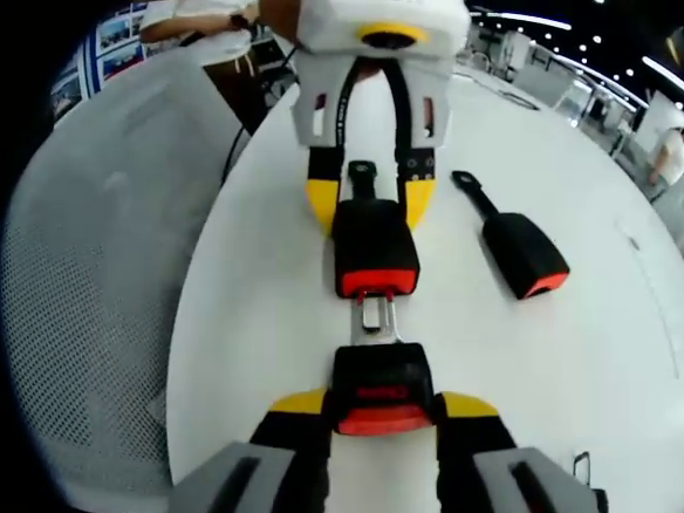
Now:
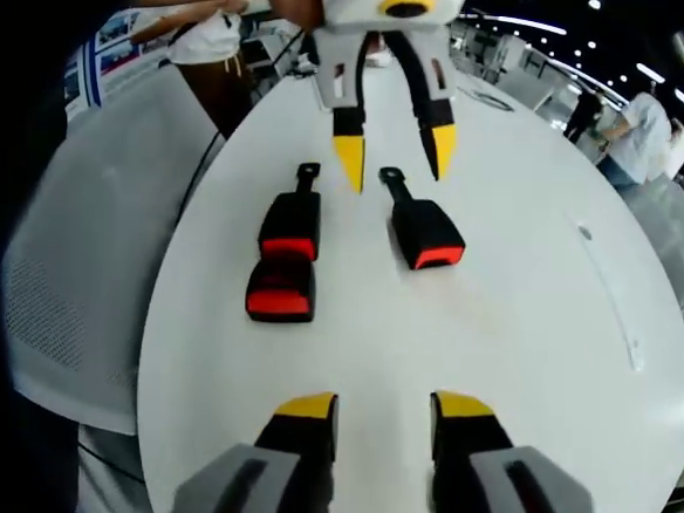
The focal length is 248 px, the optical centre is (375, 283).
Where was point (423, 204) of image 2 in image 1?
[514, 219]
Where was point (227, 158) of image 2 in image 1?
[257, 156]
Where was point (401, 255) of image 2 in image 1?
[500, 280]
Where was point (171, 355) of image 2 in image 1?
[214, 425]
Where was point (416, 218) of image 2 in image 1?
[516, 237]
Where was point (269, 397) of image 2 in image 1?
[372, 475]
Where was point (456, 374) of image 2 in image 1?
[562, 409]
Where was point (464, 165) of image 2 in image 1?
[524, 171]
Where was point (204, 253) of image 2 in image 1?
[243, 279]
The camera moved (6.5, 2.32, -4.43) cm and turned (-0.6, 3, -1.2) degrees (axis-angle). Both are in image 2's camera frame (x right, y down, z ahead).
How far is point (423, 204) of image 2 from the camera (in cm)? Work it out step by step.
Match in image 1: (514, 219)
Lens distortion: too large to triangulate
Depth: about 23.1 cm
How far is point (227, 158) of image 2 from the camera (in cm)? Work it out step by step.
Match in image 1: (257, 156)
Lens distortion: too large to triangulate
Depth: about 28.5 cm
